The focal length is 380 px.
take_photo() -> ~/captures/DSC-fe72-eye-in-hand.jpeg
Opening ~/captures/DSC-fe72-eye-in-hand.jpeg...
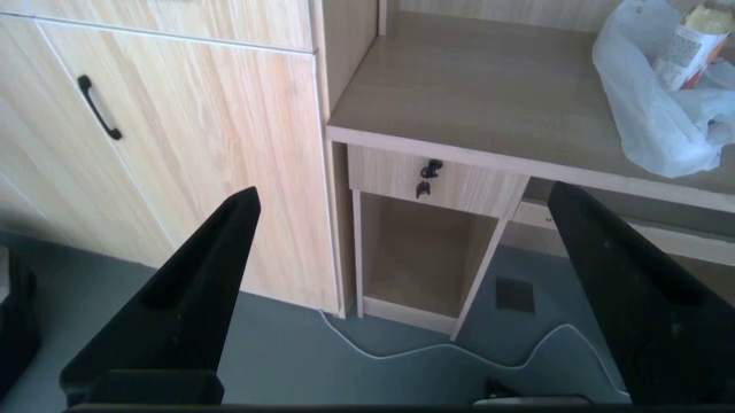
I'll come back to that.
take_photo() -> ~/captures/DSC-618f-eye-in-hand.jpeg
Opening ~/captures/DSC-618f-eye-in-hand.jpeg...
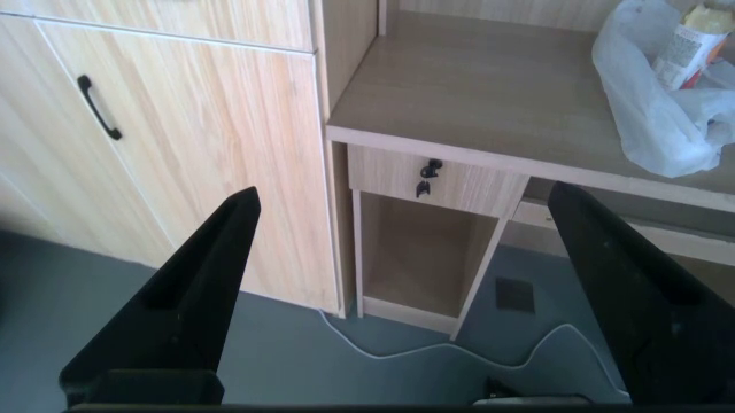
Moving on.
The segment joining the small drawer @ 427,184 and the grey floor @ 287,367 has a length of 701 mm.
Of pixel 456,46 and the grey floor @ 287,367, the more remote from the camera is the grey floor @ 287,367.
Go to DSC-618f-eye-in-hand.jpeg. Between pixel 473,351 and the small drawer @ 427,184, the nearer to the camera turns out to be the small drawer @ 427,184.
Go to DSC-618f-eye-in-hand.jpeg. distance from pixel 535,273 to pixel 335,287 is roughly 664 mm
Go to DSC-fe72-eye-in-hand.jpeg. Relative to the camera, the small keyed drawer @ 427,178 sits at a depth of 597 mm.
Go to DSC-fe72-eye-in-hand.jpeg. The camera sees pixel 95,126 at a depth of 701 mm.
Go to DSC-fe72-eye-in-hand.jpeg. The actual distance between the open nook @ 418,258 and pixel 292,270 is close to 384 mm.
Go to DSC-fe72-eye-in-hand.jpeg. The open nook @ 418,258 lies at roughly 1116 mm from the camera.
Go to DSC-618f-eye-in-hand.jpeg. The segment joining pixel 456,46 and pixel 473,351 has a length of 791 mm.
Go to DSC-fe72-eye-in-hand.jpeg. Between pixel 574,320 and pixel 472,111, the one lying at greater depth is pixel 574,320.
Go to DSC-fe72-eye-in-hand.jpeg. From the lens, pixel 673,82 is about 590 mm away.
